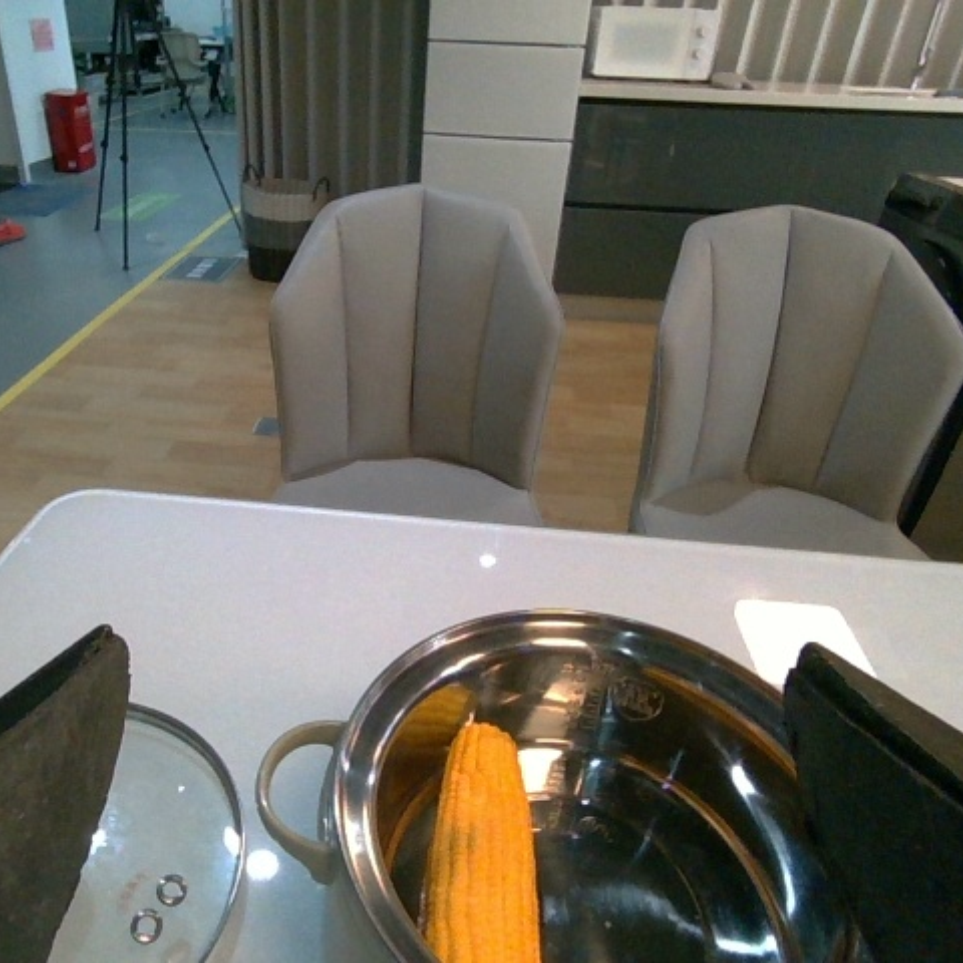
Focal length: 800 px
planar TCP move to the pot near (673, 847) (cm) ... right 15.1, down 31.3
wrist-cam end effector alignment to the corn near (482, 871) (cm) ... right 3.5, down 23.6
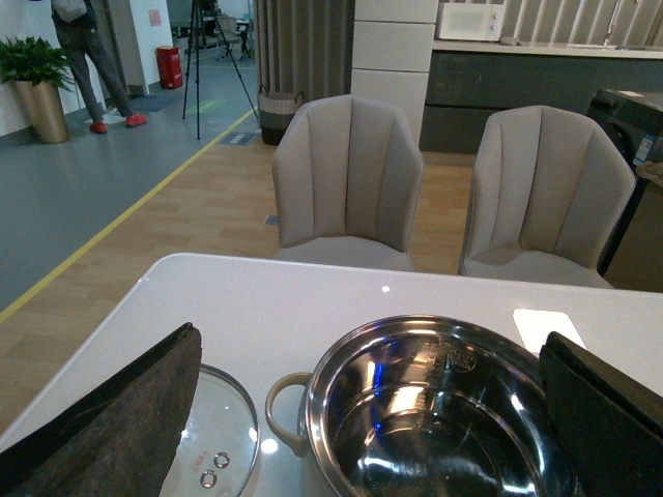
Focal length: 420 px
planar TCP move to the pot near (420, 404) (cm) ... right 9.0, down 30.0
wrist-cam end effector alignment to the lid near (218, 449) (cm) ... left 13.4, down 34.9
